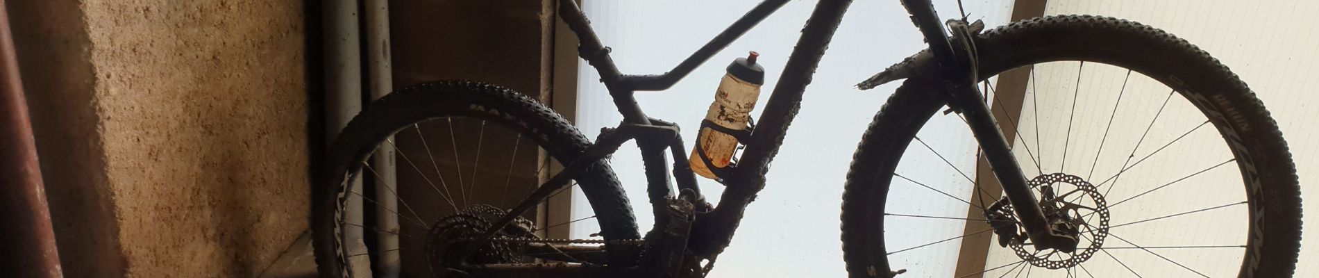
Give an estimate of the distance between the water bottle located at <727, 117> and the bicycle chain located at <555, 240>.
A. 0.89 m B. 0.60 m C. 0.41 m
C.
How far does the bicycle chain lie from the point of view of this shot?
A. 0.94 m B. 1.69 m
B.
Say which is nearer to the lens: the water bottle or the point at <441, 45>.
A. the water bottle B. the point at <441, 45>
A.
Please determine how far apart the point at <441, 45> and the point at <499, 229> are.
A. 0.45 m B. 0.70 m C. 0.29 m
A.
Tell me the distance between the point at <1148, 223> and the point at <261, 38>.
A. 1.84 m B. 0.97 m
A.
